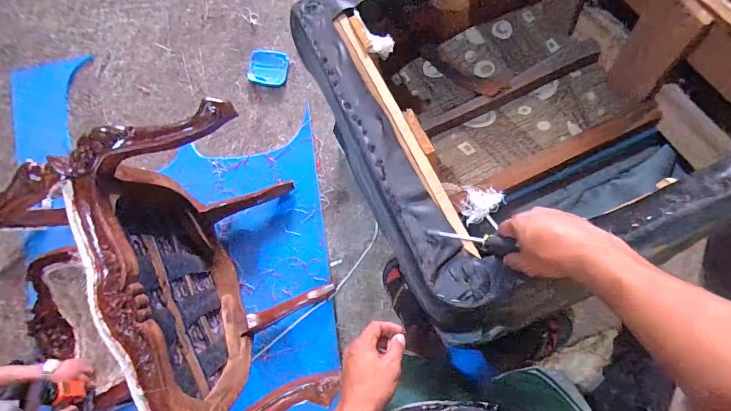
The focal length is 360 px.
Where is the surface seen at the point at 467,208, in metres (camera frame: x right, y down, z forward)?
(0.210, 0.006, 0.739)

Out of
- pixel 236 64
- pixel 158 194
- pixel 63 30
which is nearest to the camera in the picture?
pixel 158 194

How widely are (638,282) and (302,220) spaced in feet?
3.441

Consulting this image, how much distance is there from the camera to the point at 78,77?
139.0 cm

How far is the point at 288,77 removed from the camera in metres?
1.278

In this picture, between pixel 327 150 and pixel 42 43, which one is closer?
pixel 327 150

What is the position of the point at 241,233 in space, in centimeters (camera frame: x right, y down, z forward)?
(-43.3, 9.8, 125.2)

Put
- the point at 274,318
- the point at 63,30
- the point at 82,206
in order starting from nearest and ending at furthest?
the point at 82,206, the point at 274,318, the point at 63,30

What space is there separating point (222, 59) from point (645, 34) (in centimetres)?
126.2

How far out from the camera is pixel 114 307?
66.5 centimetres

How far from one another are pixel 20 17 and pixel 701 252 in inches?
102.03

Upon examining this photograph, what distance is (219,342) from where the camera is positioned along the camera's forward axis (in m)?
1.064

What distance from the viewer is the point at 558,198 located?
80.1cm

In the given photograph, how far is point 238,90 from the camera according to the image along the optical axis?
51.14 inches

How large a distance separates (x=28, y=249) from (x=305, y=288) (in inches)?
39.87

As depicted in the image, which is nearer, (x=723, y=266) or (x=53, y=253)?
(x=723, y=266)

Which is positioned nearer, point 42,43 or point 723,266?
point 723,266

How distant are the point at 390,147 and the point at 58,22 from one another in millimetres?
1707

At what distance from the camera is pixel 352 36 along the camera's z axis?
0.688 metres

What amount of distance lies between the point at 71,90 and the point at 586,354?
206.0 cm

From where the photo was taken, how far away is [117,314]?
26.06 inches

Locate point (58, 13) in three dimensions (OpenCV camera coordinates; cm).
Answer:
(-124.5, -77.6, 145.3)

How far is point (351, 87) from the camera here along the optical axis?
65.8 cm
